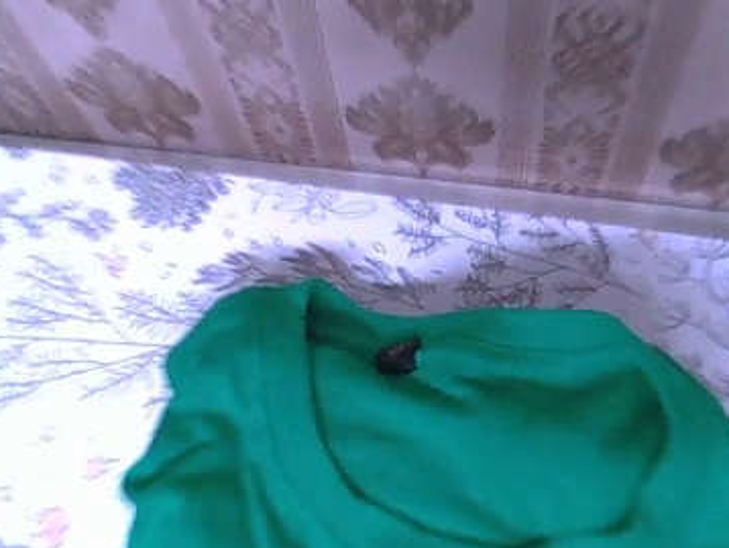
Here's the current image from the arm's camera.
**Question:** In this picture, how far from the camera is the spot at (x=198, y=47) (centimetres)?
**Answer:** Approximately 34.5 cm.

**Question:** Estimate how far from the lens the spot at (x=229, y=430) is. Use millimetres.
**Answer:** I'd say 290 mm.

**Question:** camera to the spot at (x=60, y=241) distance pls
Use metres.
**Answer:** It's about 0.389 m away.

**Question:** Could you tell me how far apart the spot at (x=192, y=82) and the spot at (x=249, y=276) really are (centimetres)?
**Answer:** ~9.3 cm

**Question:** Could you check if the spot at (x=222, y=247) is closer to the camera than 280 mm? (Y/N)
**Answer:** N.

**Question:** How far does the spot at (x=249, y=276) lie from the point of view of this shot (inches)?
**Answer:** Depth: 14.5 in.

